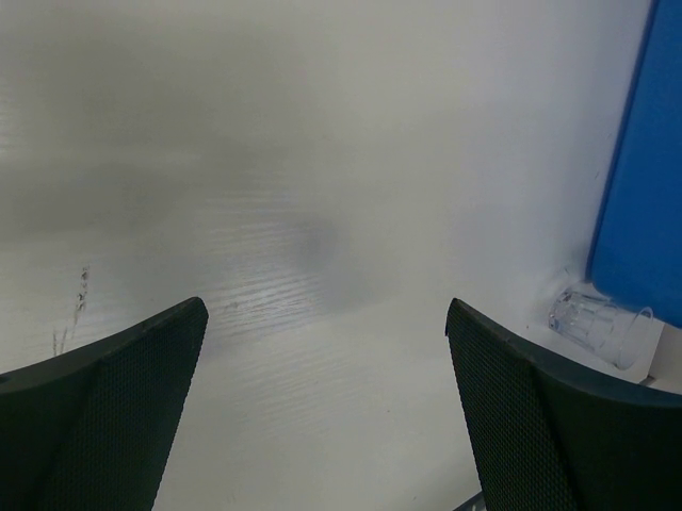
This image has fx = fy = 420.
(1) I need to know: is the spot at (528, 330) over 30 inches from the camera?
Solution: no
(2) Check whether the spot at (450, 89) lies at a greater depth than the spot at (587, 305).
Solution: no
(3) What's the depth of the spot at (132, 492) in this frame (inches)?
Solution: 3.8
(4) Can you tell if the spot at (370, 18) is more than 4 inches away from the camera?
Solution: yes
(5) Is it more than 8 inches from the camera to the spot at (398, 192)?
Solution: yes
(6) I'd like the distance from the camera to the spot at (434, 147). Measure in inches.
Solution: 10.3
